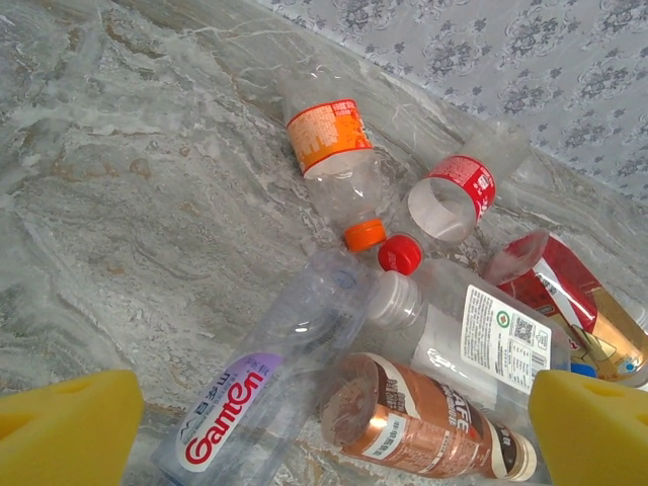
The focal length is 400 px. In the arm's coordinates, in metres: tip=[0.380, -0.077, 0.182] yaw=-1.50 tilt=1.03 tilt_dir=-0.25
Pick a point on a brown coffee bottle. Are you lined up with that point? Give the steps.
Brown coffee bottle: pixel (424, 420)
Spot straight below the gripper: (222, 426)
Error right in the image ≈ 0.109 m
Error up in the image ≈ 0.005 m
Image right, in the arm's axes = (cos(yaw), sin(yaw)) = (cos(-1.50), sin(-1.50)) = (0.071, -0.997)
Image up, in the arm's axes = (-sin(yaw), cos(yaw)) = (0.997, 0.071)
Move = error right × image right + error up × image up = 0.109 × (0.071, -0.997) + 0.005 × (0.997, 0.071) = (0.013, -0.108) m
New position = tip + move = (0.380, -0.077) + (0.013, -0.108) = (0.393, -0.185) m
Distance to move = √(0.013² + (-0.108)²) = 0.109 m
Lined up (within 0.02 m)? 0.109 ≥ 0.02, so no
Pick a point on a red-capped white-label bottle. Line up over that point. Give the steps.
Red-capped white-label bottle: pixel (475, 329)
Spot straight below the gripper: (222, 426)
Error right in the image ≈ 0.168 m
Error up in the image ≈ 0.067 m
Image right, in the arm's axes = (cos(yaw), sin(yaw)) = (cos(-1.50), sin(-1.50)) = (0.071, -0.997)
Image up, in the arm's axes = (-sin(yaw), cos(yaw)) = (0.997, 0.071)
Move = error right × image right + error up × image up = 0.168 × (0.071, -0.997) + 0.067 × (0.997, 0.071) = (0.079, -0.163) m
New position = tip + move = (0.380, -0.077) + (0.079, -0.163) = (0.459, -0.240) m
Distance to move = √(0.079² + (-0.163)²) = 0.181 m
Already lined up (within 0.02 m)? 0.181 ≥ 0.02, so no
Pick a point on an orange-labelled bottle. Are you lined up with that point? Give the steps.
Orange-labelled bottle: pixel (329, 142)
Spot straight below the gripper: (222, 426)
Error right in the image ≈ 0.053 m
Error up in the image ≈ 0.193 m
Image right, in the arm's axes = (cos(yaw), sin(yaw)) = (cos(-1.50), sin(-1.50)) = (0.071, -0.997)
Image up, in the arm's axes = (-sin(yaw), cos(yaw)) = (0.997, 0.071)
Move = error right × image right + error up × image up = 0.053 × (0.071, -0.997) + 0.193 × (0.997, 0.071) = (0.196, -0.039) m
New position = tip + move = (0.380, -0.077) + (0.196, -0.039) = (0.576, -0.116) m
Distance to move = √(0.196² + (-0.039)²) = 0.200 m
Lined up (within 0.02 m)? 0.200 ≥ 0.02, so no
